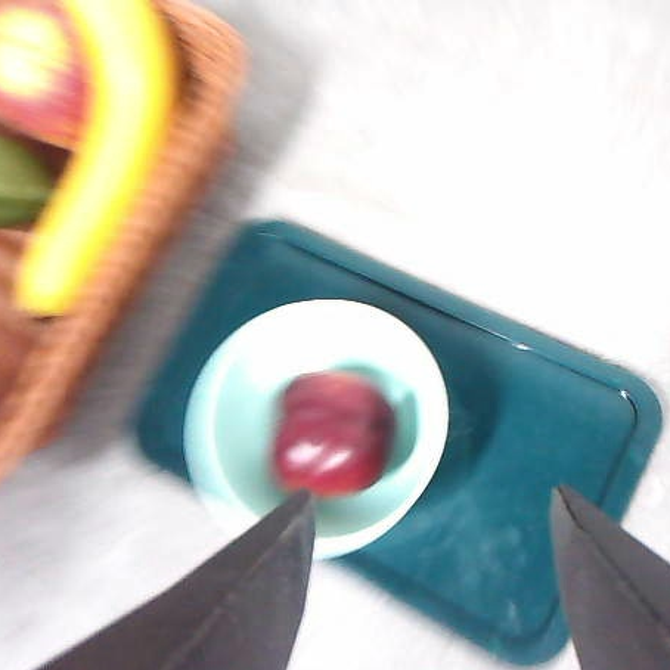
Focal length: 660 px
If a horizontal line swept down the image from its top edge, which would it touch first, the banana or the apple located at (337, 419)? The banana
Would the dark green tray located at (546, 413) be right of centre in a horizontally flipped copy of this image? No
If the photo were cut vertically halfway between the apple and the banana, would the banana be on the left or right piece? Left
If I flick the dark green tray located at (546, 413) sideways toward whichever left-or-right border of the image is closest, does it go left or right? Right
For a vector drawn from the banana to the apple in image coordinates, does its horizontal component point left or right? Right
